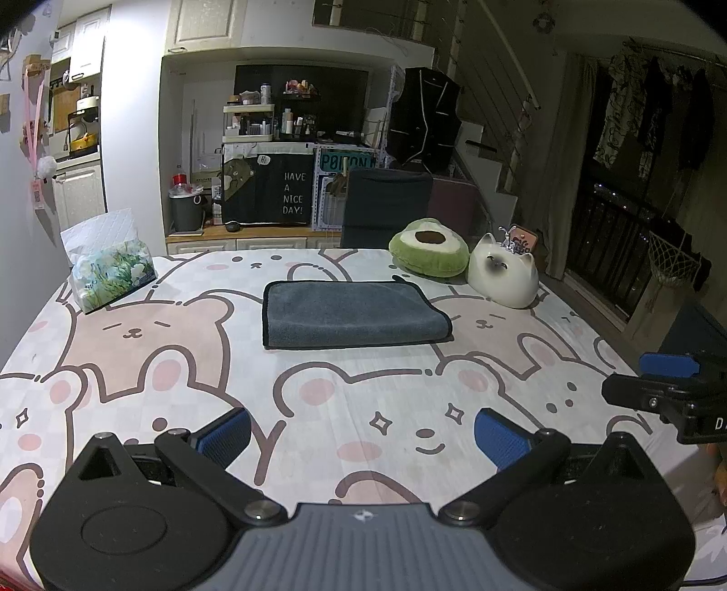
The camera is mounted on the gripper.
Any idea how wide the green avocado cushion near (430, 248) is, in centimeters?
17.2 cm wide.

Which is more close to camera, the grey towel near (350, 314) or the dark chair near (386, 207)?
That would be the grey towel.

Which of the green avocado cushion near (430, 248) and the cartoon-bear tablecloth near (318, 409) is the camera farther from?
The green avocado cushion, it's more distant.

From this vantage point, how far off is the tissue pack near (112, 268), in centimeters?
Its depth is about 50.4 cm.

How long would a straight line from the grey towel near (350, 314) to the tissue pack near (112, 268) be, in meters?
Around 0.464 m.

